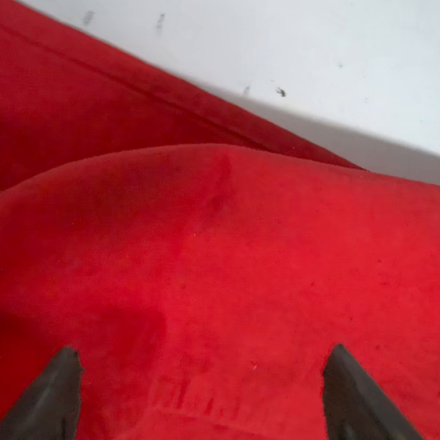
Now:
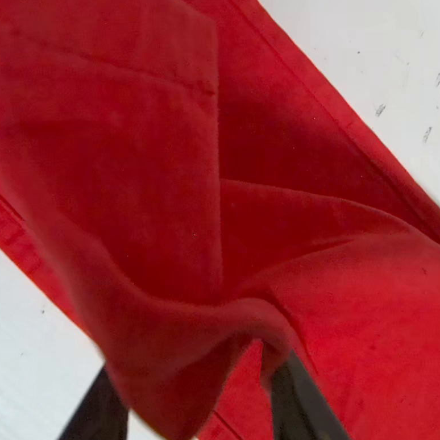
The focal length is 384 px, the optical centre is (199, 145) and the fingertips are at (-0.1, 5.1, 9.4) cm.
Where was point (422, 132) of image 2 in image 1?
[154, 22]
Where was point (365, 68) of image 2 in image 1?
out of view
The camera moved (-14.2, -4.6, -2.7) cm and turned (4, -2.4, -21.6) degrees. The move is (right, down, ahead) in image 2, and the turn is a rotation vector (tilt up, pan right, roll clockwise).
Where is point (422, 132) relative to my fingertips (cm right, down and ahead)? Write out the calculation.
In image 1: (154, 22)
Lens distortion: small
Without the rotation = (154, 22) rotated by (-4, 2.4, 21.6) degrees = (213, 46)
Disparity in x = 213 - 422 = -209 px
Pixels from centre = 213 - 199 = 14 px
Depth = (focal length * move right - pixels from centre * move ahead) / disparity = (384 * (-14.2) - 14 * (-2.7)) / (-209) = (-5452.8 - (-37.8)) / (-209) = -5415 / (-209) = 25.9 cm
Right of the camera = (x - centre x) * depth / focal length = (422 - 199) * 25.9 / 384 = 15.0 cm
Down from the camera = (y - centre y) * depth / focal length = (132 - 145) * 25.9 / 384 = -0.9 cm
From the fingertips = (right, down, depth) - fingertips = (15.0, -0.9, 25.9) - (-0.1, 5.1, 9.4) = (15.1, -6.0, 16.5) cm
Between the fingers? no
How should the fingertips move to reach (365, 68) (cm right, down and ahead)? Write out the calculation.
In image 1: out of view, so can't triangulate
Depth by eye ≈ 24.4 cm
Right of the camera ≈ 10.6 cm
Down from the camera ≈ -4.5 cm
From the fingertips = (right, down, depth) - fingertips = (10.6, -4.5, 24.4) - (-0.1, 5.1, 9.4) = (10.7, -9.6, 15.0) cm
Between the fingers? no
